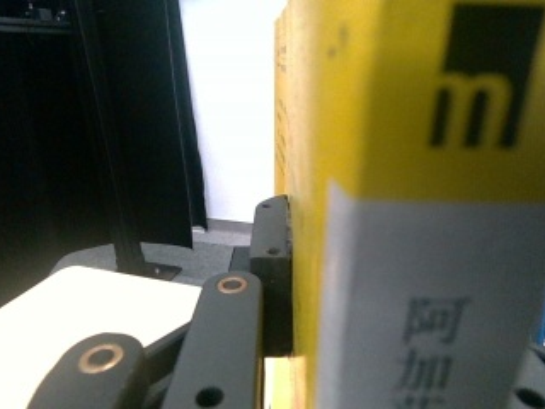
Tell me which of pixel (x=48, y=99) and pixel (x=239, y=230) sits nearer to the lens.
Answer: Pixel (x=48, y=99).
please estimate depth for pixel (x=181, y=236)
Roughly is fine.
Answer: About 1.6 m.
Am I right that pixel (x=223, y=270) is closer to the camera than pixel (x=113, y=184), or not? Write 1 for yes and 0 for no.
Answer: 0
Depth check: which is nearer the camera, pixel (x=285, y=339) or pixel (x=24, y=142)?
Answer: Pixel (x=285, y=339).
